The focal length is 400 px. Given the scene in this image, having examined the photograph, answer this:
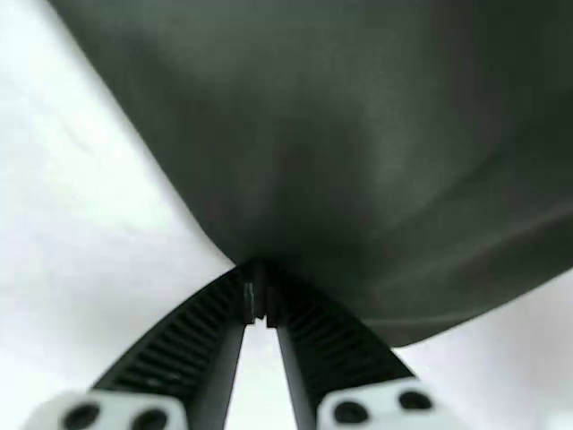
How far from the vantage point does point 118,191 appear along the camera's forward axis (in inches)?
4.72

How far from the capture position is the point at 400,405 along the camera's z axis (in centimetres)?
7.6

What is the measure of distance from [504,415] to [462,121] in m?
0.10

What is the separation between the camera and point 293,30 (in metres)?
0.11

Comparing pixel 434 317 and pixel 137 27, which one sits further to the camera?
pixel 434 317

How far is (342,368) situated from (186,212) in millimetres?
64

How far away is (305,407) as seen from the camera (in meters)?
0.08

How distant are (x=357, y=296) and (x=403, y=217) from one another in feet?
0.10

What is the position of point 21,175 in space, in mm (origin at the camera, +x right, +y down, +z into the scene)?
(-77, -11, 118)

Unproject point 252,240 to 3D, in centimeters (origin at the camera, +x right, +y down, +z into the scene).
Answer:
(-1.0, 0.8, 12.4)

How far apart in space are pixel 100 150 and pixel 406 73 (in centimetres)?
8.9

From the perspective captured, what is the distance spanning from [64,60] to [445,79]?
0.340 feet

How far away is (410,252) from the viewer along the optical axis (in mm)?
125

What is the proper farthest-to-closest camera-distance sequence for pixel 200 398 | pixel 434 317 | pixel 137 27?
1. pixel 434 317
2. pixel 137 27
3. pixel 200 398

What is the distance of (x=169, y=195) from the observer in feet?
0.39

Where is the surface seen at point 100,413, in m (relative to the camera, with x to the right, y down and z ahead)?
(-0.032, 0.035, 0.071)

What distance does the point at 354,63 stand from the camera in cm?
10.9

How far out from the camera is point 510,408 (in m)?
0.14

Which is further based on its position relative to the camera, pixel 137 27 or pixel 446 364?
pixel 446 364

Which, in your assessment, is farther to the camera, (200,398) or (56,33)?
(56,33)

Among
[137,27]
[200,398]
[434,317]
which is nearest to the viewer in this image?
[200,398]

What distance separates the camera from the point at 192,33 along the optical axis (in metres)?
0.11

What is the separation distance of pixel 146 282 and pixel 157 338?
3.8cm
